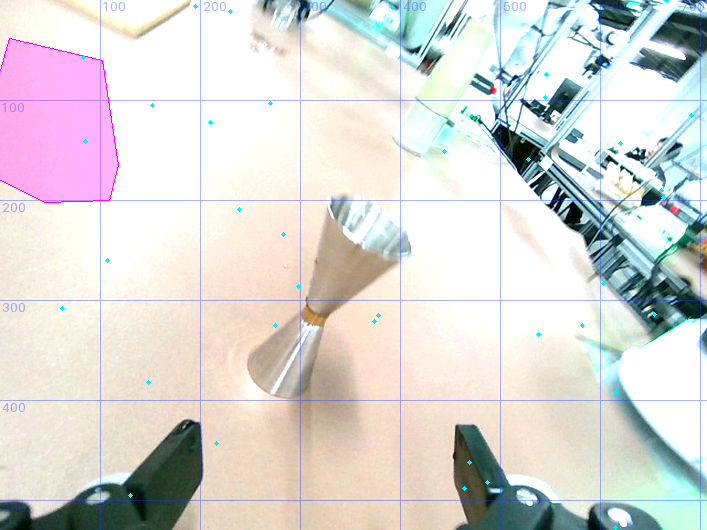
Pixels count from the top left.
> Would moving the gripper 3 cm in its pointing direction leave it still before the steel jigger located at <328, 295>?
Yes.
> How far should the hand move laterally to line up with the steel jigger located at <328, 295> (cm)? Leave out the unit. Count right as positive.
-0.5
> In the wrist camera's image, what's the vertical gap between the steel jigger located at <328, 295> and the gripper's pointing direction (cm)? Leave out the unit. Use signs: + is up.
4.4
